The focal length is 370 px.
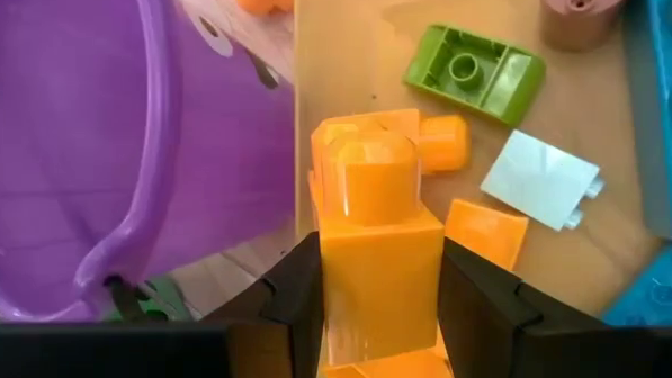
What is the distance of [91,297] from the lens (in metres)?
0.114

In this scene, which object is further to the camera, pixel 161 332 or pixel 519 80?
pixel 519 80

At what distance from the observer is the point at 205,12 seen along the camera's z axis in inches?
11.63

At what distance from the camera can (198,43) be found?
0.132 meters

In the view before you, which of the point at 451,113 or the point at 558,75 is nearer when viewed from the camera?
the point at 558,75

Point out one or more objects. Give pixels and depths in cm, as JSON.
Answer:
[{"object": "orange brick", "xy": [378, 253], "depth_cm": 9.1}, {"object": "green brick", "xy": [474, 70], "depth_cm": 17.0}]

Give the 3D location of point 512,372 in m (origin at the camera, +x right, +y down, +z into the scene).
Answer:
(0.030, 0.031, 0.061)

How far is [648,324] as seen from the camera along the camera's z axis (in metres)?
0.144

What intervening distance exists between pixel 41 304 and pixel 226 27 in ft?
0.712

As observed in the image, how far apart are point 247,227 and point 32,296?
9.7 centimetres

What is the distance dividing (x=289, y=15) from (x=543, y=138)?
0.594 feet

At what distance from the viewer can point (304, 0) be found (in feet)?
0.562

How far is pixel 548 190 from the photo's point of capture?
15.8 centimetres

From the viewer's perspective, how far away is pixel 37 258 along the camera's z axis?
18.7 centimetres

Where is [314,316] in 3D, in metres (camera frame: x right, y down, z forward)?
(-0.005, 0.028, 0.080)

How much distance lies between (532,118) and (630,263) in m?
0.078

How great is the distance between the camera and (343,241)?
0.293 ft
